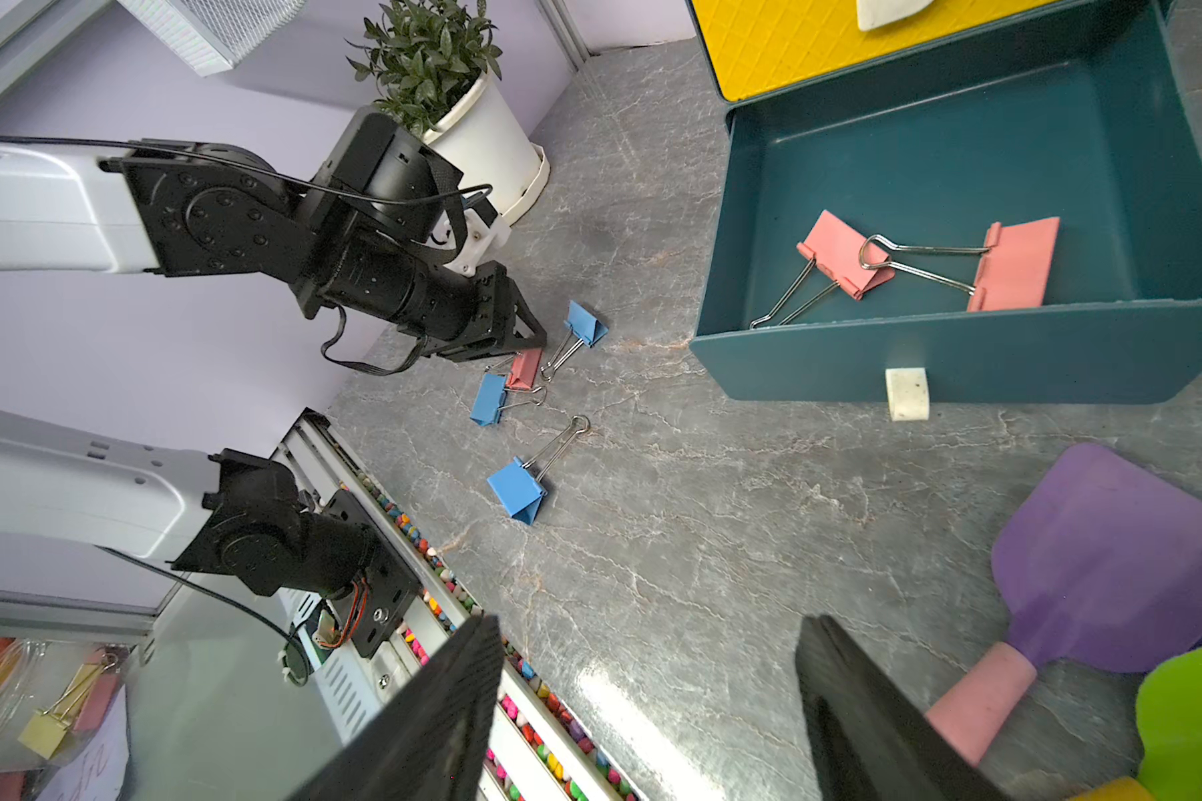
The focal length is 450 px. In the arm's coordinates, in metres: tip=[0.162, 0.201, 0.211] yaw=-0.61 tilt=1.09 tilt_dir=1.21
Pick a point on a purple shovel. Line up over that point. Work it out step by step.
Purple shovel: pixel (1124, 555)
Where the gripper would land: (803, 682)
Gap right in the picture ~ 0.153 m
Gap up in the picture ~ 0.046 m
Picture right, in the arm's axes = (cos(yaw), sin(yaw)) = (cos(-0.61), sin(-0.61)) = (0.820, -0.573)
Picture up, in the arm's axes = (-sin(yaw), cos(yaw)) = (0.573, 0.820)
Move = gap right * picture right + gap up * picture up = 0.153 * (0.820, -0.573) + 0.046 * (0.573, 0.820) = (0.152, -0.050) m
Target = tip + move = (0.162, 0.201) + (0.152, -0.050) = (0.314, 0.151) m
Length of the move = sqrt(0.152**2 + (-0.050)**2) = 0.160 m
Lined up to begin with (within 0.02 m)? 0.160 >= 0.02, so no
